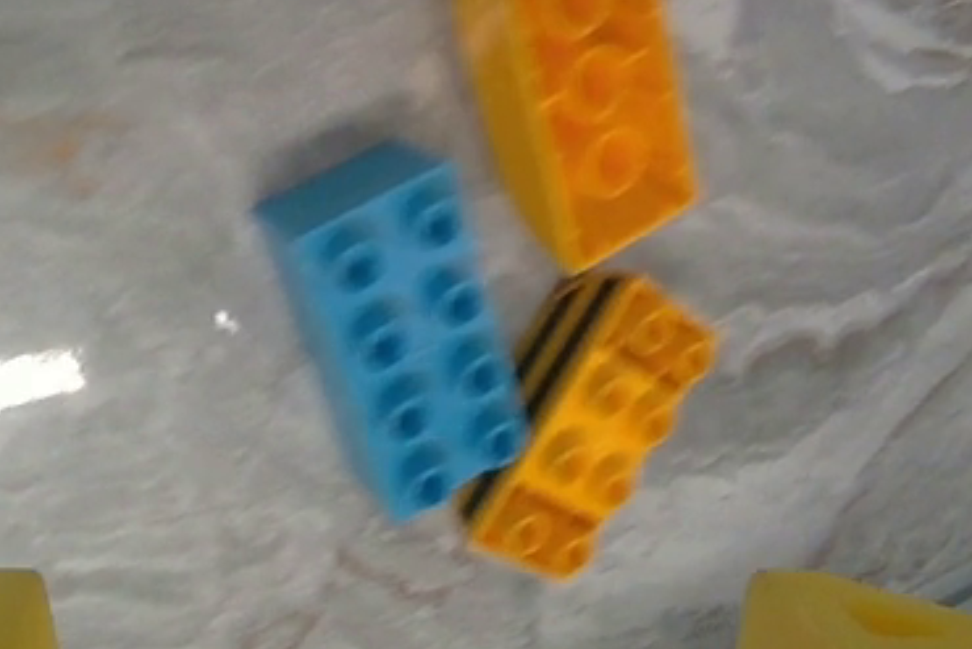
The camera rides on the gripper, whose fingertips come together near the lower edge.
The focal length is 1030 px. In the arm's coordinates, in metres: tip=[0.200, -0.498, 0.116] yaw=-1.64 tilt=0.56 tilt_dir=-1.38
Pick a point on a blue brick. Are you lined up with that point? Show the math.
Blue brick: at (395, 321)
Spot straight below the gripper: (97, 299)
Gap right in the image ≈ 0.043 m
Gap up in the image ≈ -0.005 m
Image right, in the arm's axes = (cos(yaw), sin(yaw)) = (cos(-1.64), sin(-1.64)) = (-0.069, -0.998)
Image up, in the arm's axes = (-sin(yaw), cos(yaw)) = (0.998, -0.069)
Move = gap right × image right + gap up × image up = 0.043 × (-0.069, -0.998) + (-0.005) × (0.998, -0.069) = (-0.008, -0.043) m
Target = tip + move = (0.200, -0.498) + (-0.008, -0.043) = (0.192, -0.541) m
Distance to move = √((-0.008)² + (-0.043)²) = 0.044 m
Lined up (within 0.02 m)? 0.044 ≥ 0.02, so no
